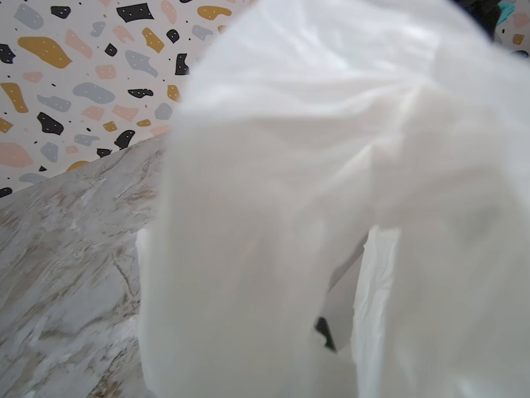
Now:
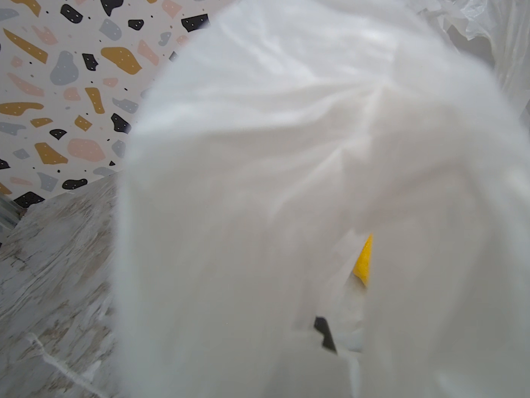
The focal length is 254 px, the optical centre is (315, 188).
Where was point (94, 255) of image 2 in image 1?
[24, 274]
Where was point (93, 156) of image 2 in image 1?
[17, 161]
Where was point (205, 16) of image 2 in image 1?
[145, 5]
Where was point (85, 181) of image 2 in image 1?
[9, 190]
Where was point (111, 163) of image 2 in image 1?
[41, 168]
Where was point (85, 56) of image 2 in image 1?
out of view
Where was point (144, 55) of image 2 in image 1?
[73, 47]
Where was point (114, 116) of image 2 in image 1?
[42, 115]
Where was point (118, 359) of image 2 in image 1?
[55, 386]
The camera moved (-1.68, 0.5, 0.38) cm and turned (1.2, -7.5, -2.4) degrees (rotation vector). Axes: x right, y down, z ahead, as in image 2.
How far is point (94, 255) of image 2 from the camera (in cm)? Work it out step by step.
Same point in image 1: (24, 274)
Lens distortion: small, but non-square pixels can throw off triangulation
Depth by eye ≈ 39.1 cm
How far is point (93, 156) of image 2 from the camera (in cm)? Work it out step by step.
Same point in image 1: (17, 161)
Lens distortion: small
Corrected for the turn = (17, 161) rotated by (-1.2, 7.5, 2.4) degrees = (87, 159)
Parallax in x = 87 − 93 = -6 px, too small to triangulate
Depth by eye ≈ 56.7 cm
